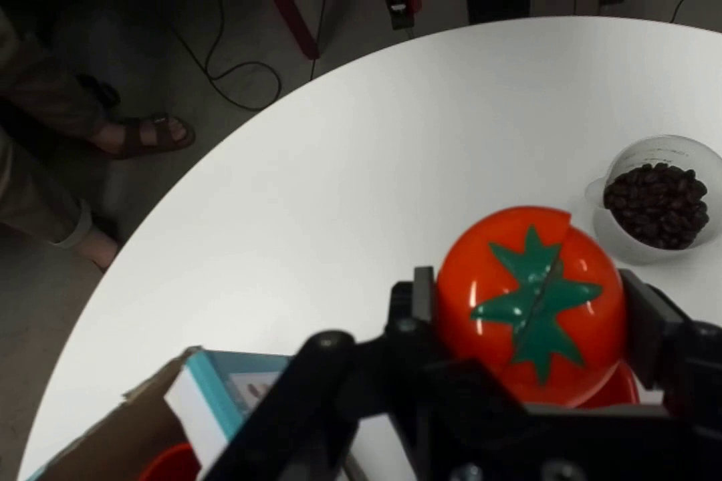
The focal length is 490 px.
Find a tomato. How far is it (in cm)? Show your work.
Pixel: (530, 308)
Opposite edges: (465, 232), (603, 384)
Span in pixels = √((603 - 465)² + (384 - 232)²) = 205 px
Actual span ≈ 6.1 cm
Depth = focal length · actual span / span in pixels = 490 · 6.1 / 205 = 14.6 cm
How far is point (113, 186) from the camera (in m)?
1.387
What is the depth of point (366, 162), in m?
0.464
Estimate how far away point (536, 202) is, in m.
0.426
